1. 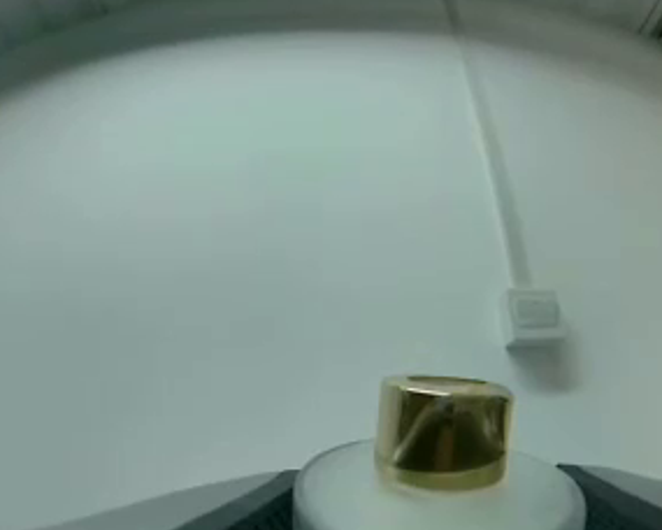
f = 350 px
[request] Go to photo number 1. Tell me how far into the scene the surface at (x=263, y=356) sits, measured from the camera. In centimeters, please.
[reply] 51.5 centimeters
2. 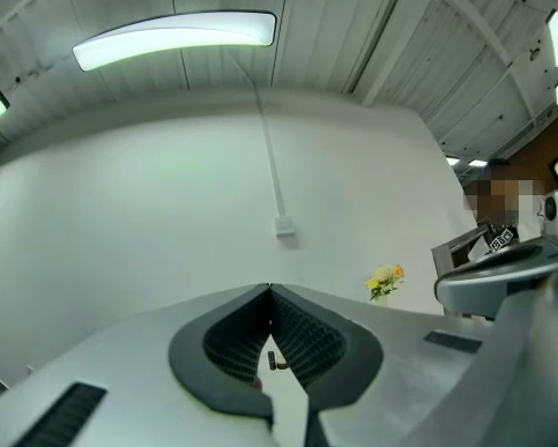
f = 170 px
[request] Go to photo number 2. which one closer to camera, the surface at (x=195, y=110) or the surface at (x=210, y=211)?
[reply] The surface at (x=210, y=211)
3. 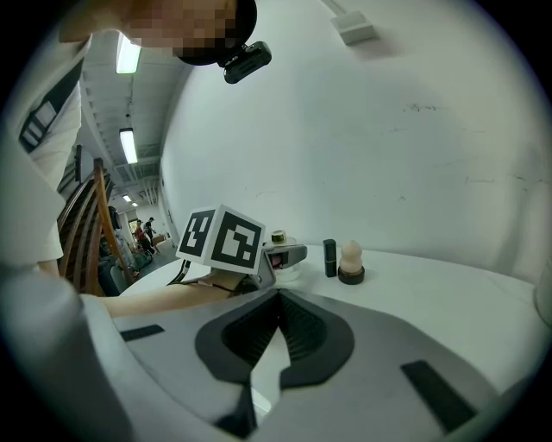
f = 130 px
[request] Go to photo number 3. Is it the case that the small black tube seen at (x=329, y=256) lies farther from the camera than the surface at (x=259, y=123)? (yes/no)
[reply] No
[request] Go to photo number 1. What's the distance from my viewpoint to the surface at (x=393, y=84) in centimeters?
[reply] 78.4 centimeters
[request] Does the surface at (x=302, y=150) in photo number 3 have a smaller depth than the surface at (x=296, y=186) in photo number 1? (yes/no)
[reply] Yes
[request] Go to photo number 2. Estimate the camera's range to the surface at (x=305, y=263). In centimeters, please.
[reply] 85.1 centimeters
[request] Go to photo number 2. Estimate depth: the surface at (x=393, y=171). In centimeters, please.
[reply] 116.8 centimeters
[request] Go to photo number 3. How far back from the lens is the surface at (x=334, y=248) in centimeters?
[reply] 22.3 centimeters
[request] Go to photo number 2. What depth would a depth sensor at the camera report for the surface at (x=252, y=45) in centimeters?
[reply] 67.0 centimeters
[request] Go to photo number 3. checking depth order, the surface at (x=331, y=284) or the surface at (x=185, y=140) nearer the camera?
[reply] The surface at (x=331, y=284)
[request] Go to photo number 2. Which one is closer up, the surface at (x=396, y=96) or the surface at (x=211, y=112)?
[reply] The surface at (x=211, y=112)
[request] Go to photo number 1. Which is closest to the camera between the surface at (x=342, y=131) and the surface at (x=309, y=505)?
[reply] The surface at (x=309, y=505)
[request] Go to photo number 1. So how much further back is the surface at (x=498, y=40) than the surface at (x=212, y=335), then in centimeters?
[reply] 34.0 centimeters
